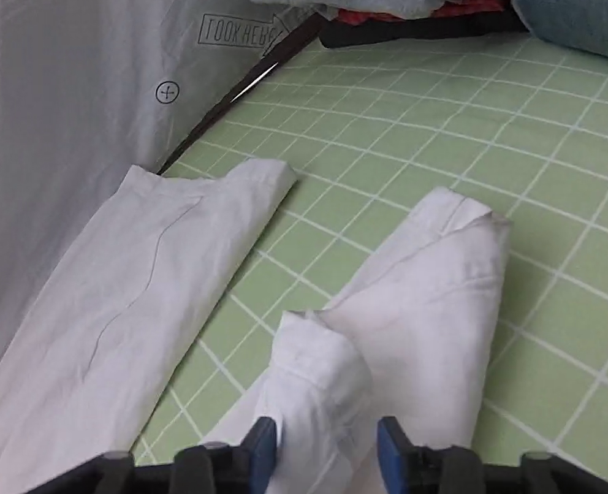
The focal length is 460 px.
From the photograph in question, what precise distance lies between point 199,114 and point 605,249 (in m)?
0.480

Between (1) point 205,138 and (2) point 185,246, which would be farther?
(1) point 205,138

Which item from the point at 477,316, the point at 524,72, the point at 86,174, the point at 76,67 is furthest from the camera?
the point at 86,174

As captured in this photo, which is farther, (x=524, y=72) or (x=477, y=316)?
(x=524, y=72)

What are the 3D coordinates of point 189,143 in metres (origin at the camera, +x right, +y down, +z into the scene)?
(-0.146, -0.135, 0.563)

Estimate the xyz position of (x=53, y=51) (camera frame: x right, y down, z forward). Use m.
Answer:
(-0.285, -0.233, 0.432)

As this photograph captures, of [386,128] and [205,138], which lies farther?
[205,138]

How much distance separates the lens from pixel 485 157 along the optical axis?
0.934 ft

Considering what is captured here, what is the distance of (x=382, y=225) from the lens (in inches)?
11.42

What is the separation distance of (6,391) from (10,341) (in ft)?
0.434

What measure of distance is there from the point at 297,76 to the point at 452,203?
36.4 centimetres

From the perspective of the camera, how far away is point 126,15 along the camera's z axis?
1.504 ft

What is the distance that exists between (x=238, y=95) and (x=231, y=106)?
0.054ft

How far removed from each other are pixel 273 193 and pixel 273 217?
0.066 feet

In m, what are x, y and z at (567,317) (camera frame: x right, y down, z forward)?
(0.124, 0.030, 0.187)

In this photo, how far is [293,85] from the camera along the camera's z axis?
52.5 cm

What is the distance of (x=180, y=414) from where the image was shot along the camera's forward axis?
0.273 meters

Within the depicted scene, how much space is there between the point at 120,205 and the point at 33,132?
0.145 metres

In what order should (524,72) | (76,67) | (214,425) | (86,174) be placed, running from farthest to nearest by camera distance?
(86,174)
(76,67)
(524,72)
(214,425)

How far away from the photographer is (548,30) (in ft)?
0.988

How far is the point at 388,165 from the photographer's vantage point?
32.9 centimetres

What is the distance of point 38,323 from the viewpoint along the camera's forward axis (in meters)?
0.447

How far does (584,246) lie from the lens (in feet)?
0.676
